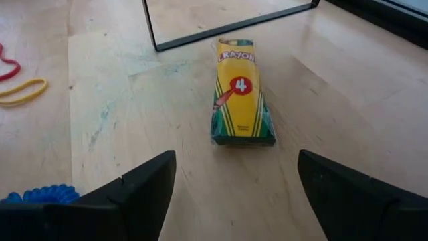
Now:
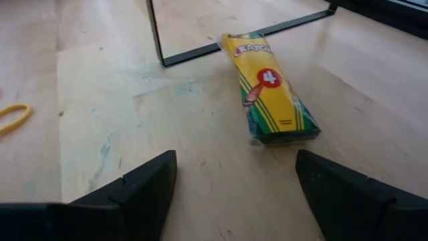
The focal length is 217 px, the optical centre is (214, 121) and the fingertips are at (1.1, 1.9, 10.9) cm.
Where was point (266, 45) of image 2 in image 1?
[249, 53]
